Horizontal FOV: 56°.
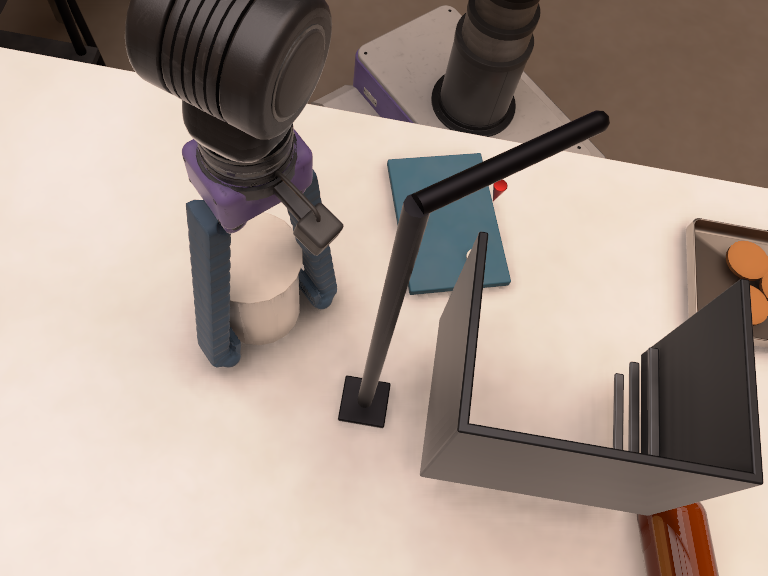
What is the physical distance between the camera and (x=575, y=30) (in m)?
2.11

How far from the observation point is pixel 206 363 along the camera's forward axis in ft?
2.53

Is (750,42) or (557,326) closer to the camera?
(557,326)

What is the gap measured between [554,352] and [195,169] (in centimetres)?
48.6

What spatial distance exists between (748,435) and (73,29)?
1.45 meters

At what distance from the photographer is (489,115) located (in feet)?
5.19

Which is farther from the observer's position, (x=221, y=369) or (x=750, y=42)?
(x=750, y=42)

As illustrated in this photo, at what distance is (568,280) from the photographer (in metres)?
0.85

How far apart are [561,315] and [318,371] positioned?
0.29 m

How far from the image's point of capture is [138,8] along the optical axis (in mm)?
363

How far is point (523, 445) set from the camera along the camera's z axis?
50.5 centimetres

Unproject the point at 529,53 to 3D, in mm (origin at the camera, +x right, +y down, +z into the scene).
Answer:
(296, -476, 1456)

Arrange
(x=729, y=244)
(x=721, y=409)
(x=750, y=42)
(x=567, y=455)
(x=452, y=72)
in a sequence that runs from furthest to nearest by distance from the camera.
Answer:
(x=750, y=42), (x=452, y=72), (x=729, y=244), (x=721, y=409), (x=567, y=455)

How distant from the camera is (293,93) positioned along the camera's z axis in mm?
391

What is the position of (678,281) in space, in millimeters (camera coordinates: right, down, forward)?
(356, -8, 868)

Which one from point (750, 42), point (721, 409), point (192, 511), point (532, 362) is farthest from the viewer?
point (750, 42)

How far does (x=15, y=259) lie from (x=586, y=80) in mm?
1675

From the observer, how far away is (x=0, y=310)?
0.77 metres

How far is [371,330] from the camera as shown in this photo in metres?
0.80

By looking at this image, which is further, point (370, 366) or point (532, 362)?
point (532, 362)

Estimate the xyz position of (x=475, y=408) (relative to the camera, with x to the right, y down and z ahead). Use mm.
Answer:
(99, 131, 779)

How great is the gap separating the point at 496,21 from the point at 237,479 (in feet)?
3.31

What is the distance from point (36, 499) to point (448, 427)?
43.1 cm
